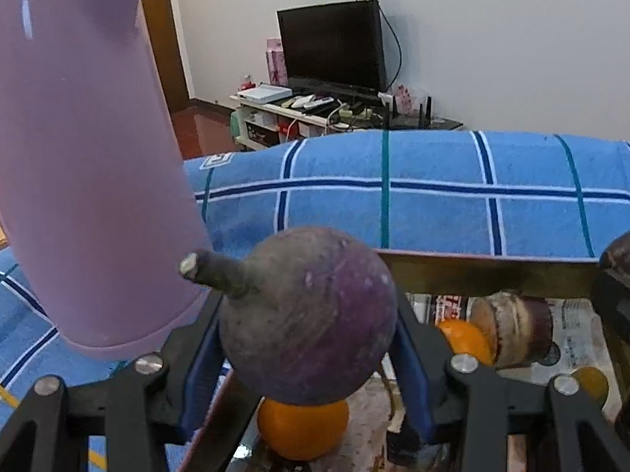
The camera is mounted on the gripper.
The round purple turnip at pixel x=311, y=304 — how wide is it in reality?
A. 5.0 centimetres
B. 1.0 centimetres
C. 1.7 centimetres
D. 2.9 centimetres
A.
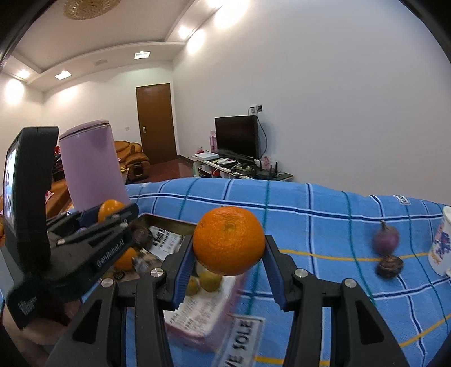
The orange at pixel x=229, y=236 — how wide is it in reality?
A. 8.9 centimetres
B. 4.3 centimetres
B.
